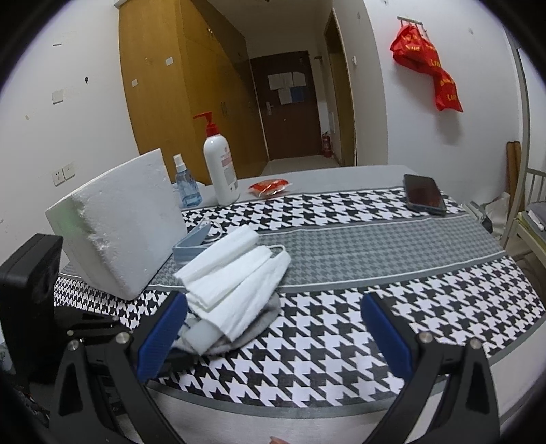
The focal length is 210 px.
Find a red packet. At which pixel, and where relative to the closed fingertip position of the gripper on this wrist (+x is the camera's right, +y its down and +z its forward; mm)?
[269,186], offset (-9, -129, 285)

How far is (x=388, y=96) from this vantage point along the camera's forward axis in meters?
0.92

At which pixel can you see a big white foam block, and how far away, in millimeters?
(115, 232), 204 millimeters

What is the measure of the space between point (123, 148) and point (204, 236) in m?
1.54

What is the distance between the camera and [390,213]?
29.9cm

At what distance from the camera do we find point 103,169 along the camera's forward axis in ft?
3.44

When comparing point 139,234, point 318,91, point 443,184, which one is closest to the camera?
point 139,234

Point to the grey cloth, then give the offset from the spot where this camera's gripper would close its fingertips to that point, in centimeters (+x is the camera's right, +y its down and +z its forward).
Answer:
[264,315], offset (-0.9, 4.0, 5.3)

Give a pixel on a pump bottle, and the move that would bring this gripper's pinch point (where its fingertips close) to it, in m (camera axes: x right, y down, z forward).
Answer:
[220, 167], offset (-0.106, -0.163, 0.260)

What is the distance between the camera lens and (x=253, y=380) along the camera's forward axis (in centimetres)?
13.5

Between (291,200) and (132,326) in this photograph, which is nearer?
(132,326)

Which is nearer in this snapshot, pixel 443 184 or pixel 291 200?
pixel 291 200

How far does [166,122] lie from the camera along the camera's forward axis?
126.1 centimetres

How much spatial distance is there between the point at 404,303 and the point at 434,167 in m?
1.47

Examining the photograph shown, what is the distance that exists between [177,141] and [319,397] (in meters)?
1.65

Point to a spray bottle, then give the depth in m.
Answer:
(184, 184), 0.449 m

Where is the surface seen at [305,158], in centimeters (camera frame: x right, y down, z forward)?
(58.8, -134.0, 361.2)

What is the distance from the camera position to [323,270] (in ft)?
0.75

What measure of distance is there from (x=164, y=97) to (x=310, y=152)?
3005 mm

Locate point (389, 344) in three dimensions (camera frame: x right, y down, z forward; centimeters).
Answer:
(5.2, 5.0, 7.3)

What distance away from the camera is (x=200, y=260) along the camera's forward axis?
20.7 cm

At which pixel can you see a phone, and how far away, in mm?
[423, 194], 307 mm

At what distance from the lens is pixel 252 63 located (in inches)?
111.73
